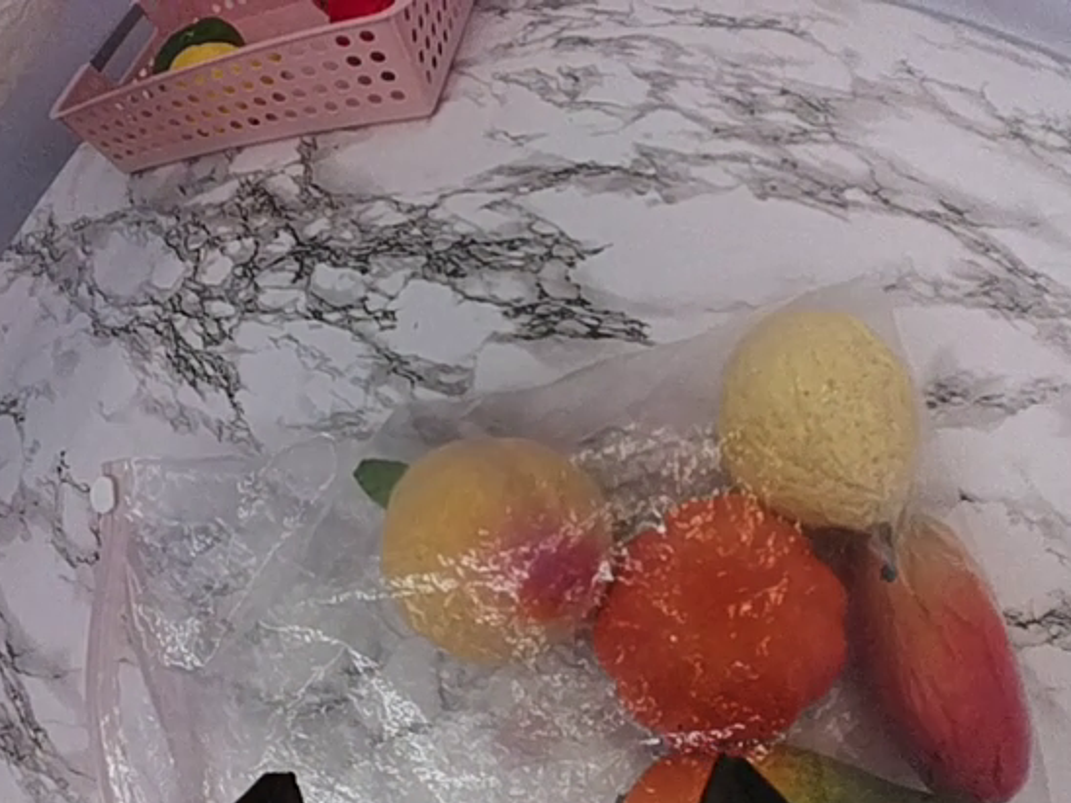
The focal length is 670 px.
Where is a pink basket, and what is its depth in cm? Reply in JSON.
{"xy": [305, 77], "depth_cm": 33.8}
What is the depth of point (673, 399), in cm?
27.0
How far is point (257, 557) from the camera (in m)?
0.292
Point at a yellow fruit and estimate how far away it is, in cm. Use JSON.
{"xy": [497, 536], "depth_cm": 18.9}
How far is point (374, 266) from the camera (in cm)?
33.5
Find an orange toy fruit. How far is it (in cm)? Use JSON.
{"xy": [720, 626], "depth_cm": 17.7}
